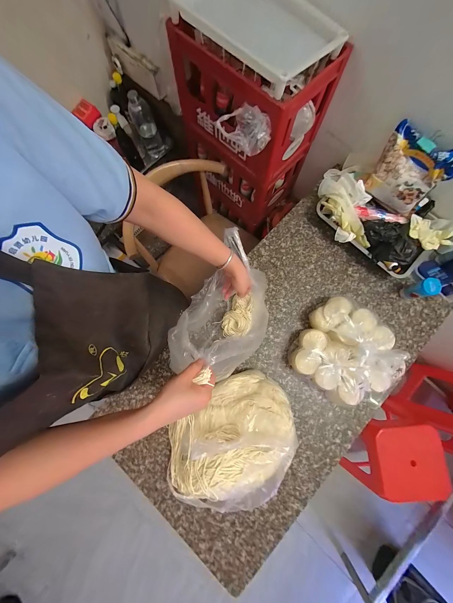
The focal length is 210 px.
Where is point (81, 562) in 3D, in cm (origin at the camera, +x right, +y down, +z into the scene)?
(-86.2, 155.3, 123.7)

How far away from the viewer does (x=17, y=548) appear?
3.622 feet

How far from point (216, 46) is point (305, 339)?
798 millimetres

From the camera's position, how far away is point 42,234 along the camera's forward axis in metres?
0.19

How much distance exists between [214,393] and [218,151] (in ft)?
2.70

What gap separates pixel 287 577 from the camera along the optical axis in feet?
3.87

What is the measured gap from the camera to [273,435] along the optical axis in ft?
1.57

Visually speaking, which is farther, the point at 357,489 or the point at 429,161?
the point at 357,489

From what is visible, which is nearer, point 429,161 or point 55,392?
point 55,392

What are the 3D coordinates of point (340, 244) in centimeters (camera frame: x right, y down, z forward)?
(38.0, -19.1, 69.7)

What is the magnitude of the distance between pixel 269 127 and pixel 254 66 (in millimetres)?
119

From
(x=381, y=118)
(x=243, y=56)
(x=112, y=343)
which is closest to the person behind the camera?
(x=112, y=343)

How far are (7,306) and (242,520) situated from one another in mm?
727

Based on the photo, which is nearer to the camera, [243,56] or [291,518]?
[243,56]

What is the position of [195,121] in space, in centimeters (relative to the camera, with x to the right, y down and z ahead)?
(-11.0, -64.7, 74.8)

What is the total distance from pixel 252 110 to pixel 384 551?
2126mm

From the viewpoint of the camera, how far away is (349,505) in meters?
1.29

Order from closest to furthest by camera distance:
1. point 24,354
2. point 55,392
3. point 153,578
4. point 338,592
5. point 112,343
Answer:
point 24,354 → point 55,392 → point 112,343 → point 338,592 → point 153,578

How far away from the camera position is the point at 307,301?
66.4cm

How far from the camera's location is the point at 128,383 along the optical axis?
1.276ft

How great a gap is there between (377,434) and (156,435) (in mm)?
885

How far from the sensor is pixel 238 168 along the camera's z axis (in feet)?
2.49

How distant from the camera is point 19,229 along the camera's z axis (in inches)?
7.04
